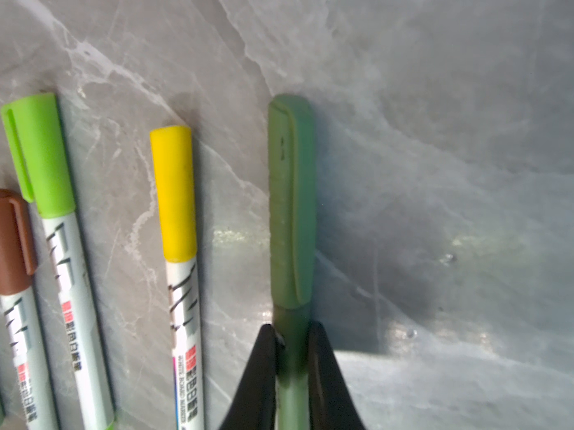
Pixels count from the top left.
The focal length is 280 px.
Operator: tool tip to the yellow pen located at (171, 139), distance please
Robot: The yellow pen located at (171, 139) is 0.074 m away.
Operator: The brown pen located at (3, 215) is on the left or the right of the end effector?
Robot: That's left.
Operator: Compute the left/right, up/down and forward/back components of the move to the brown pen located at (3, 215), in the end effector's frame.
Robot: In the tool frame, the offset from the fingertips to the brown pen located at (3, 215) is 0.120 m to the left, 0.025 m up and 0.032 m forward.
